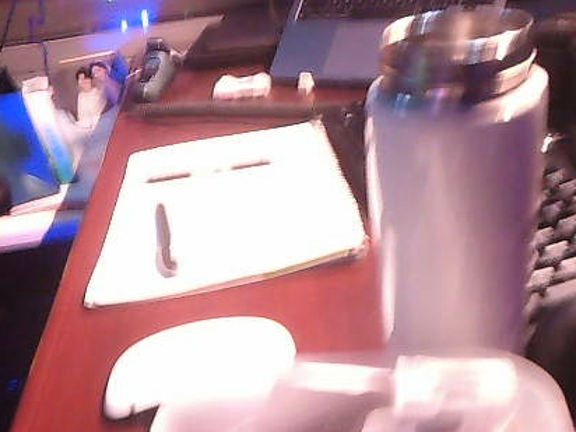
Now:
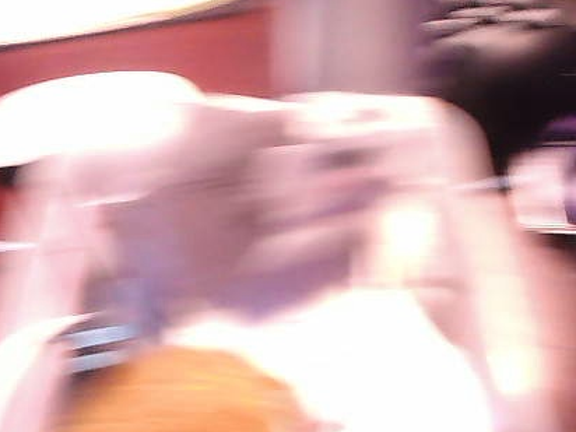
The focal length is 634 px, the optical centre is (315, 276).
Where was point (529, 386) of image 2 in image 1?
out of view
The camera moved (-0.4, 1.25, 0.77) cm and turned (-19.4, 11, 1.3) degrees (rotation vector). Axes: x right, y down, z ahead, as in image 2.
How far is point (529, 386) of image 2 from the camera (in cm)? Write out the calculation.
Match in image 1: out of view, so can't triangulate
Depth by eye ≈ 26.7 cm
